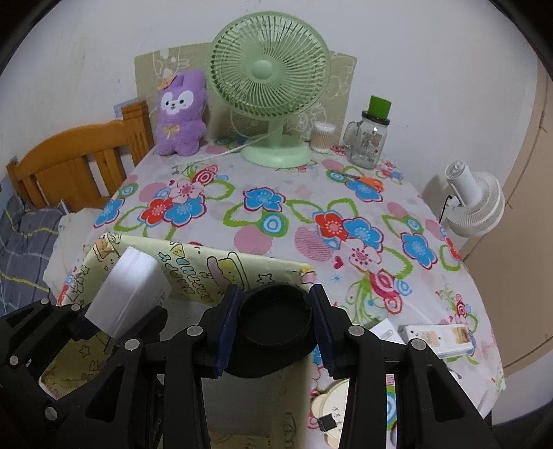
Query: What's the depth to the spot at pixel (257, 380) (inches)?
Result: 6.6 inches or so.
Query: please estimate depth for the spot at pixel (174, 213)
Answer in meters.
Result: About 0.323 meters from the camera.
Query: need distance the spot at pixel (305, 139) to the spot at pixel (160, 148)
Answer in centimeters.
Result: Best guess: 40.1 centimeters.
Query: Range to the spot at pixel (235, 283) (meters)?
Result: I'd estimate 0.170 meters.
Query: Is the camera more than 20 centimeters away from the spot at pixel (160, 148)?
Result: Yes
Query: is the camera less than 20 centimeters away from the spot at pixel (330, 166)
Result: No
